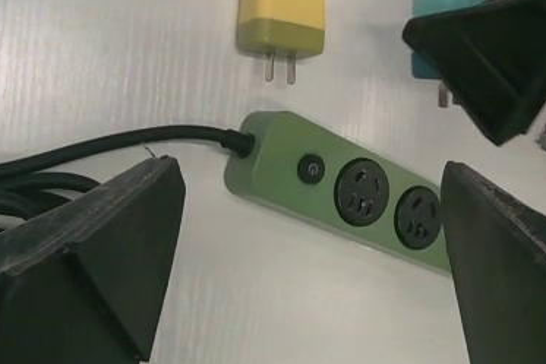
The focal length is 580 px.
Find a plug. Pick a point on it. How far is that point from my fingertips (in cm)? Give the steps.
Where the fingertips would meet: at (309, 168), depth ≈ 15.0 cm
Plug: at (280, 21), depth ≈ 28.7 cm
Forward = object depth - fingertip depth = 28.7 - 15.0 = 13.7 cm
Right of the fingertips ≈ -1.9 cm
Down from the fingertips ≈ -5.9 cm
Distance = √(forward² + right² + down²) = √(13.7² + (-1.9)² + (-5.9)²) = 15.0 cm
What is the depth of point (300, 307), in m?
0.315
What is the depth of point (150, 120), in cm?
27.4
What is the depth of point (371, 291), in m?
0.343
